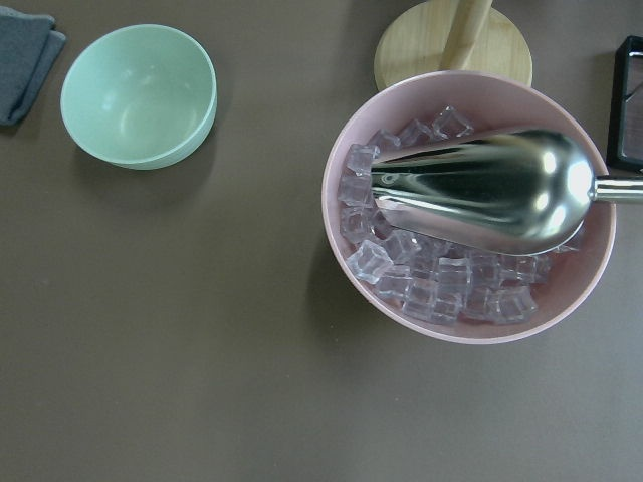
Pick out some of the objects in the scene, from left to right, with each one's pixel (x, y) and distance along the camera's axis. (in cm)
gray cloth: [29, 45], 46.7 cm
mint green bowl: [139, 96], 44.6 cm
clear ice cube: [354, 190], 35.6 cm
clear ice cube: [355, 226], 35.3 cm
clear ice cube: [360, 158], 35.5 cm
clear ice cube: [371, 260], 34.4 cm
clear ice cube: [383, 139], 37.2 cm
clear ice cube: [394, 283], 35.2 cm
clear ice cube: [401, 245], 35.1 cm
clear ice cube: [416, 133], 38.0 cm
clear ice cube: [420, 294], 35.0 cm
wooden paper towel holder: [432, 35], 45.1 cm
clear ice cube: [445, 309], 34.5 cm
clear ice cube: [449, 124], 37.9 cm
clear ice cube: [453, 275], 34.9 cm
pink bowl: [491, 101], 36.4 cm
clear ice cube: [511, 305], 32.6 cm
clear ice cube: [525, 269], 34.3 cm
metal ice scoop: [528, 191], 30.4 cm

